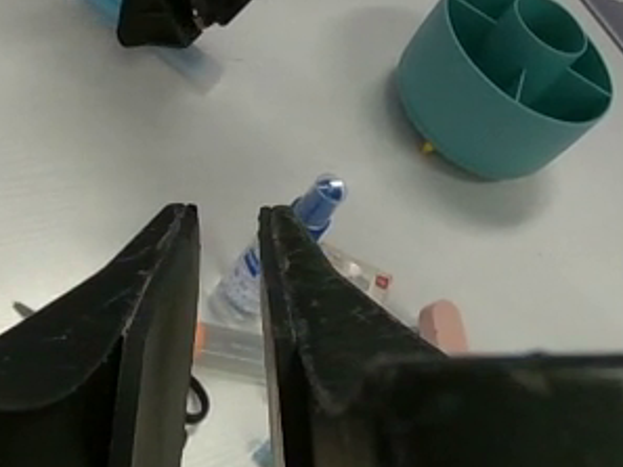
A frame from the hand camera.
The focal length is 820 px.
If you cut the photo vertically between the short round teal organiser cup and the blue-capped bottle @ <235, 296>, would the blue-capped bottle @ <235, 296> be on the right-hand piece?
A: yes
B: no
B
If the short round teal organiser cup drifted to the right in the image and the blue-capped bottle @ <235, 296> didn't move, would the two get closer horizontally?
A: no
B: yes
A
